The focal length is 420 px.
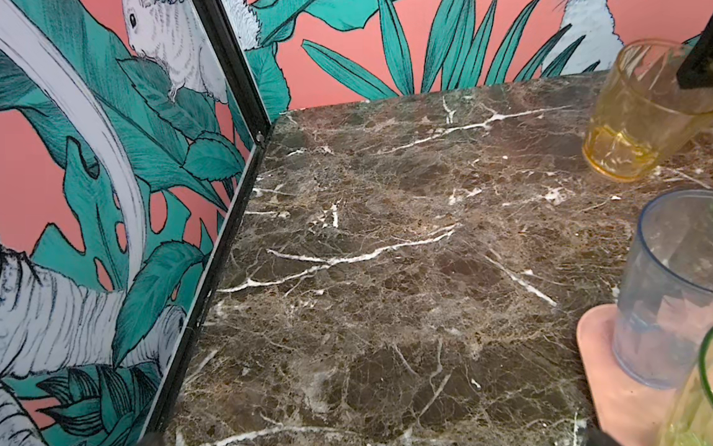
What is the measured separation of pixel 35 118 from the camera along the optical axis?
0.356 meters

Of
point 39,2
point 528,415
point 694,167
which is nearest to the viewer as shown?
point 528,415

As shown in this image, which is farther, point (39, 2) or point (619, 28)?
point (619, 28)

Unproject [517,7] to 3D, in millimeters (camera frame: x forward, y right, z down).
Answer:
(588, 232, -289)

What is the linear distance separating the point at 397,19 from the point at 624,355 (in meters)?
0.501

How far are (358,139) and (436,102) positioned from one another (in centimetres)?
13.8

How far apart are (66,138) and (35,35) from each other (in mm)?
81

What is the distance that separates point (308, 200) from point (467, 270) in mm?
235

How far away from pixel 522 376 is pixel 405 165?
0.301m

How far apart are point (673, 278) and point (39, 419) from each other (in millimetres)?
466

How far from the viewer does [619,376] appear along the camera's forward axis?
1.108 feet

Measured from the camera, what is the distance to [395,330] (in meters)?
0.415

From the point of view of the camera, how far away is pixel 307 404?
387mm

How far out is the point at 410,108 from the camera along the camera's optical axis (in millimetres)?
659

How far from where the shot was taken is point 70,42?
1.294 feet

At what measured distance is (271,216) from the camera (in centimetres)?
56.4

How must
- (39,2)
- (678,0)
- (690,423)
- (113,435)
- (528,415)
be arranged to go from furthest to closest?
(678,0)
(113,435)
(39,2)
(528,415)
(690,423)

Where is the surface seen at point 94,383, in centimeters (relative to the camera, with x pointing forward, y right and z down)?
(39.9, -24.1, 13.9)

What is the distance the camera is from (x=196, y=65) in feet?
1.967

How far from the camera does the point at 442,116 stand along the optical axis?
2.053 ft

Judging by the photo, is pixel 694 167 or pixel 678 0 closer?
pixel 694 167

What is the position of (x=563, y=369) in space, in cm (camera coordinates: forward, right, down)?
(35.7, 18.0, 11.8)
